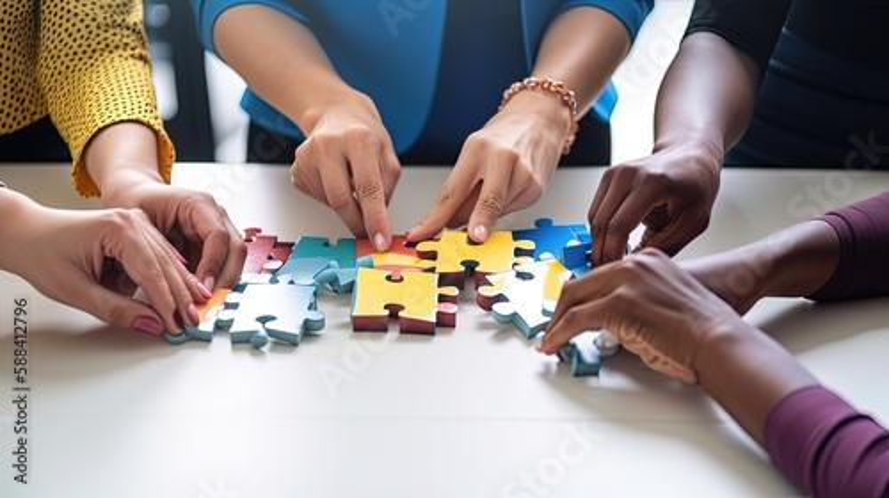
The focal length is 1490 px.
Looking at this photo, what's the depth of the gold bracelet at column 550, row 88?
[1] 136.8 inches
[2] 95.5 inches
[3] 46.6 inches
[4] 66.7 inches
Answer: 3
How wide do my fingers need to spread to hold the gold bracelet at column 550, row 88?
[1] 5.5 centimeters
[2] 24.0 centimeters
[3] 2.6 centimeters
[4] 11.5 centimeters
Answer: 1
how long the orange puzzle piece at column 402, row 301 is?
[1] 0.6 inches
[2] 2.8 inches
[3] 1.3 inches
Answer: 2
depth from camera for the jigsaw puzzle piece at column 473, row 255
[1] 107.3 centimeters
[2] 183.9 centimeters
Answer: 1
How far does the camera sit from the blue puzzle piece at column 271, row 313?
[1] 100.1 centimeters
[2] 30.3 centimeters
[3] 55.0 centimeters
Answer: 1
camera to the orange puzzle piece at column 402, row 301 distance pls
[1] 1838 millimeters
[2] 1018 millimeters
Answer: 2
